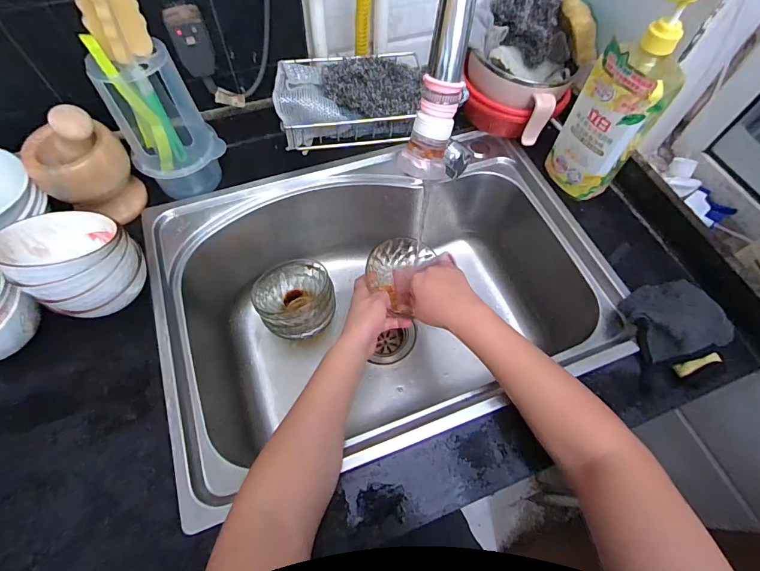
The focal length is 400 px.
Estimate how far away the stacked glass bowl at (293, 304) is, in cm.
62.6
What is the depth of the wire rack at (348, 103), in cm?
47.1
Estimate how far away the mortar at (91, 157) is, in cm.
49.9
